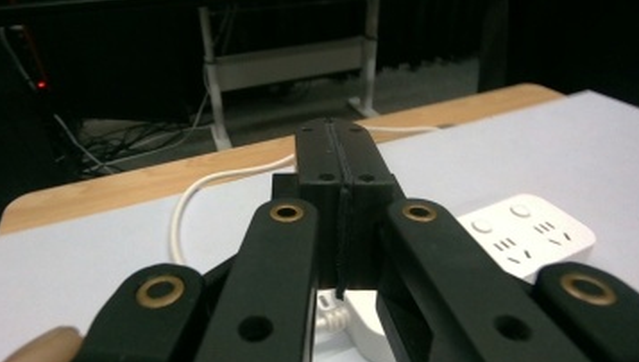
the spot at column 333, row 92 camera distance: 2.3 m
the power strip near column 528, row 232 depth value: 0.3 m
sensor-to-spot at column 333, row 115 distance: 2.1 m
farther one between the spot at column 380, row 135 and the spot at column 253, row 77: the spot at column 253, row 77
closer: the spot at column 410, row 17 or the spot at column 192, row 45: the spot at column 192, row 45
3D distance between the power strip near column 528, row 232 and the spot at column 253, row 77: 1.6 m
